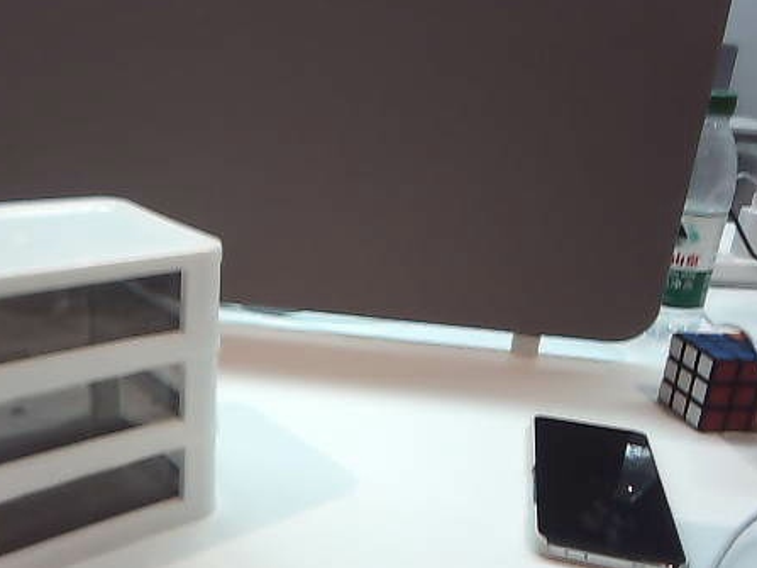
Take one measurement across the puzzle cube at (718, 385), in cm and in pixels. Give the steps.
Actual span ≈ 7.1 cm
Edges: (718, 333), (718, 431)
Apparent span = 431 − 333 = 98 px
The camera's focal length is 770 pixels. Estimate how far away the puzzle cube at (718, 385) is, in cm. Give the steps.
Depth = focal length × actual span ÷ apparent span = 770 × 7.1 ÷ 98 = 55.8 cm
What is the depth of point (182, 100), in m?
0.633
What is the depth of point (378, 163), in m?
0.625
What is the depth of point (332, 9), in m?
0.582
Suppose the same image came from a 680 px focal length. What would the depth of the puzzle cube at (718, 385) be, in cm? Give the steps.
Depth = focal length × actual span ÷ apparent span = 680 × 7.1 ÷ 98 = 49.3 cm
